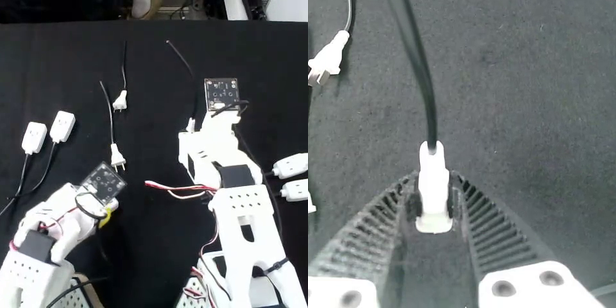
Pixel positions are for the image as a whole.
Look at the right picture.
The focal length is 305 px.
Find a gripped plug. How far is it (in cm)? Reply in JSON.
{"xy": [433, 194], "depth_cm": 12.2}
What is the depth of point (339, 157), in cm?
22.2
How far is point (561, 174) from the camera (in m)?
0.205
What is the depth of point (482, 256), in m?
0.086
